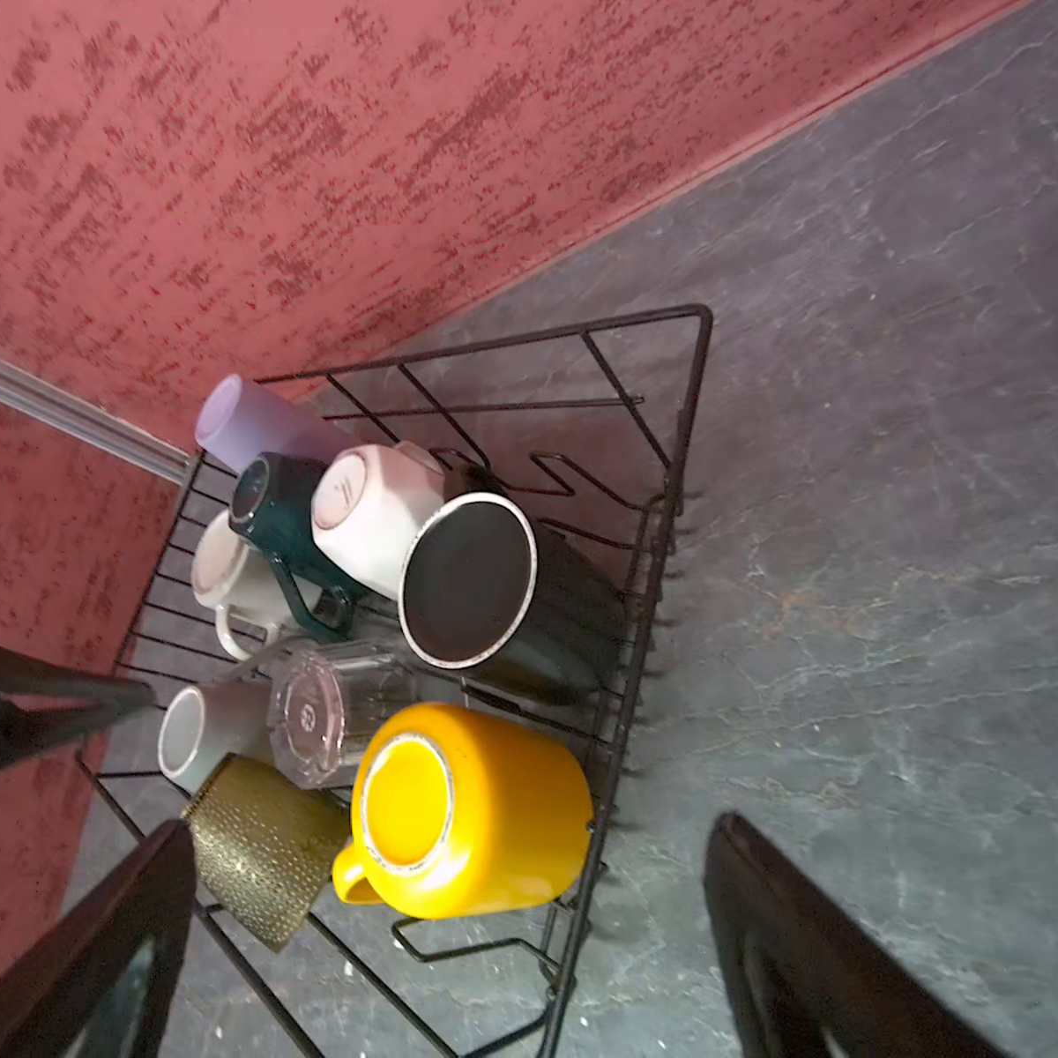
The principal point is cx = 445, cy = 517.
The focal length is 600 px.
Query: in camera coordinates (x forward, y left, z up), what is the position of the yellow cup? use centimetres.
Result: (23.3, -1.2, -10.7)
